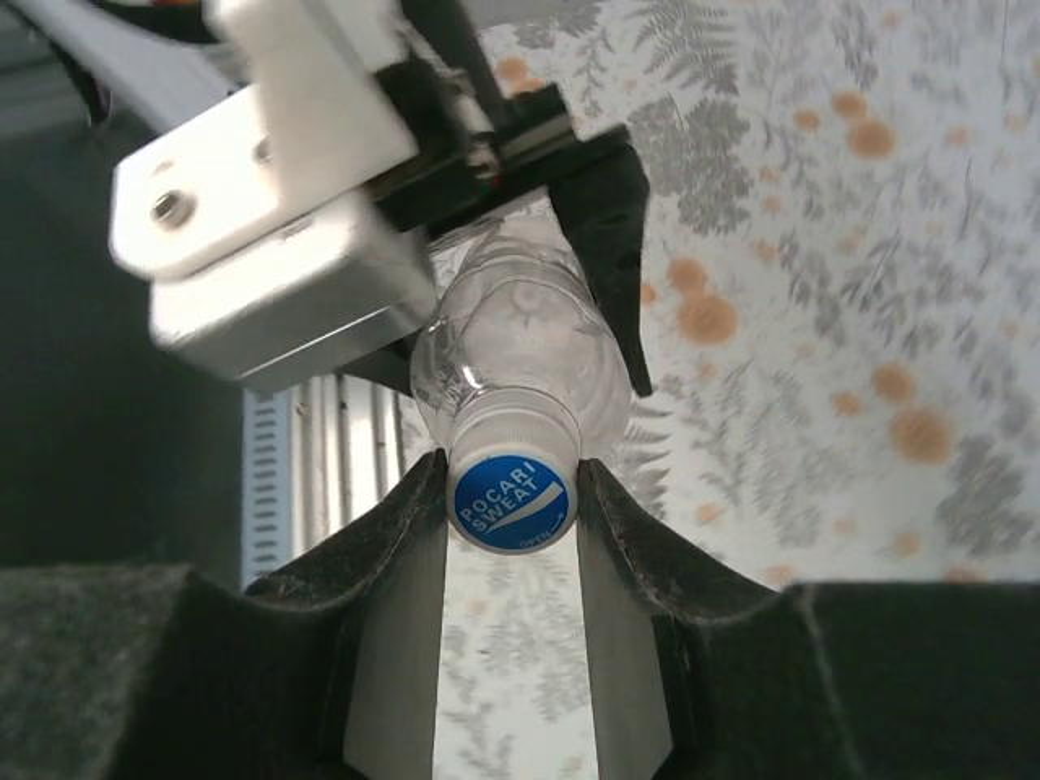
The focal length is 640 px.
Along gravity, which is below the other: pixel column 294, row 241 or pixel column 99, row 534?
Pixel column 99, row 534.

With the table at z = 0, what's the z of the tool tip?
Roughly 33.0 cm.

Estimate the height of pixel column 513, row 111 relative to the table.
Roughly 35.9 cm.

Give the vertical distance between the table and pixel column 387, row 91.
Roughly 41.1 cm.

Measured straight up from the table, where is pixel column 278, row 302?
Roughly 39.4 cm.

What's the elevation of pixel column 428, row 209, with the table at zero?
Roughly 39.2 cm.

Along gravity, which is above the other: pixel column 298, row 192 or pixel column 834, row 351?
Pixel column 298, row 192.

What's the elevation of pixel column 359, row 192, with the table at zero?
Roughly 40.0 cm.

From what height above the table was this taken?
Roughly 47.6 cm.

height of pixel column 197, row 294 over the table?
Roughly 39.4 cm.

